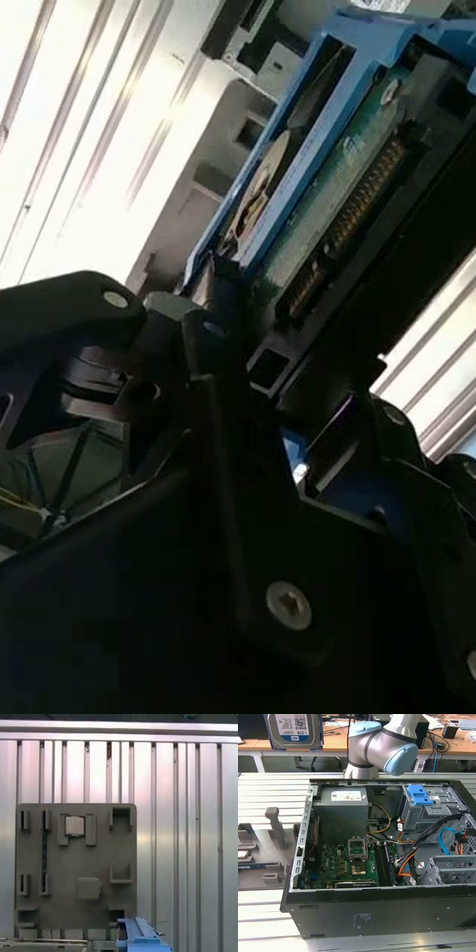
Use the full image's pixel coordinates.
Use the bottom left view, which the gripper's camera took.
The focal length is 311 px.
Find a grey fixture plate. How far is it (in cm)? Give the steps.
Position in the image: (76, 869)
Endpoints: (15, 871), (137, 871)
Apparent size = 137 - 15 = 122 px
Real size ≈ 20.9 cm
Depth = focal length * real size / apparent size = 311 * 20.9 / 122 = 53.3 cm
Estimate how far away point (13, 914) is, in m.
0.54
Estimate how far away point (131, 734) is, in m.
0.55
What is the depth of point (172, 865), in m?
0.55
